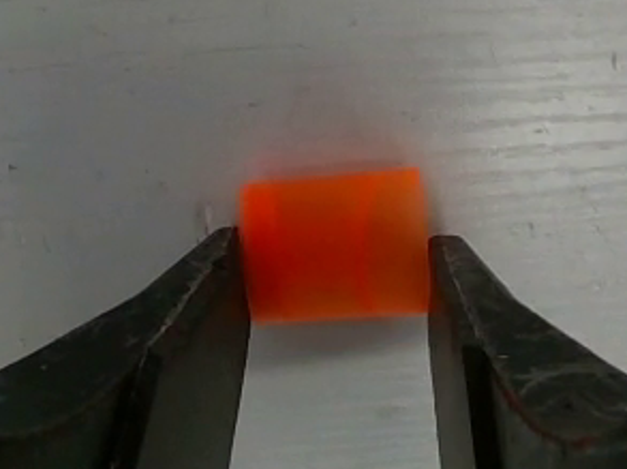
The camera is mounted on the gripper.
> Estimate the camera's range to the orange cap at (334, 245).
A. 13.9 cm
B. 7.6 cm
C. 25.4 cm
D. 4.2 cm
A
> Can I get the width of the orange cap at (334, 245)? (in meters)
0.030 m
